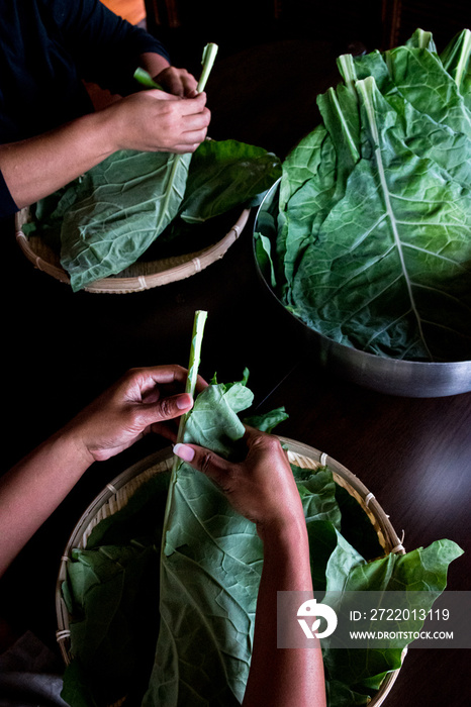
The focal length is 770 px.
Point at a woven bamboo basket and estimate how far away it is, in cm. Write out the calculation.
Position in the image: (162, 465)
Edge pixels: (74, 531), (383, 513)
Span in pixels = √((383 − 74)² + (531 − 513)²) = 310 px
Physical span ≈ 36.1 cm
Depth = focal length × physical span / span in pixels = 770 × 36.1 / 310 = 89.7 cm
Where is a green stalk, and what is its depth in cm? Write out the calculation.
Position in the image: (183, 419)
Edge pixels: (161, 561), (201, 310)
Span in pixels = √((201 − 161)² + (561 − 310)²) = 254 px
Physical span ≈ 28.7 cm
Depth = focal length × physical span / span in pixels = 770 × 28.7 / 254 = 87.0 cm
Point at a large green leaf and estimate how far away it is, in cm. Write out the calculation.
Position in the image: (120, 212)
Edge pixels: (68, 272), (188, 154)
Span in pixels = √((188 − 68)² + (272 − 154)²) = 168 px
Physical span ≈ 24.0 cm
Depth = focal length × physical span / span in pixels = 770 × 24.0 / 168 = 110.0 cm
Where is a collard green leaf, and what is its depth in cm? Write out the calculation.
Position in the image: (112, 622)
Edge pixels: (102, 703), (120, 545)
Span in pixels = √((120 − 102)² + (703 − 545)²) = 159 px
Physical span ≈ 17.4 cm
Depth = focal length × physical span / span in pixels = 770 × 17.4 / 159 = 84.3 cm
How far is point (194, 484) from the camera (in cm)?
84.7
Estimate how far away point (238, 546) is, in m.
0.829
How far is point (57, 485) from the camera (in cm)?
88.8
